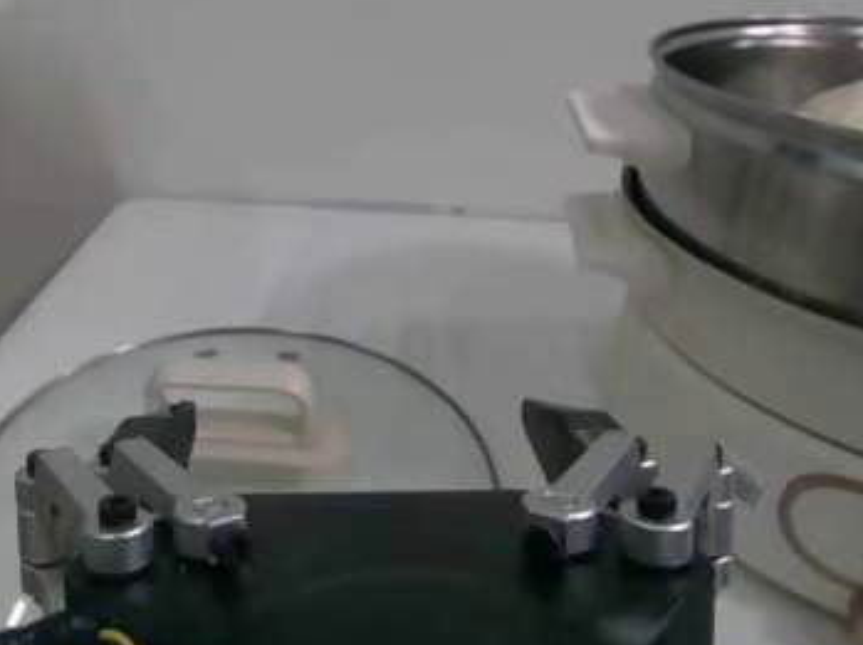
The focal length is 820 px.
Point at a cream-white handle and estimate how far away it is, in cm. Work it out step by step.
Pixel: (626, 127)
Endpoints: (577, 127), (683, 127)
Apparent size = 683 - 577 = 106 px
Actual size ≈ 4.6 cm
Depth = focal length * actual size / apparent size = 820 * 4.6 / 106 = 35.6 cm
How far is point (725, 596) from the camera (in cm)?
37.1
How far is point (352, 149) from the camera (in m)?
0.748
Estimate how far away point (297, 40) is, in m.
0.715
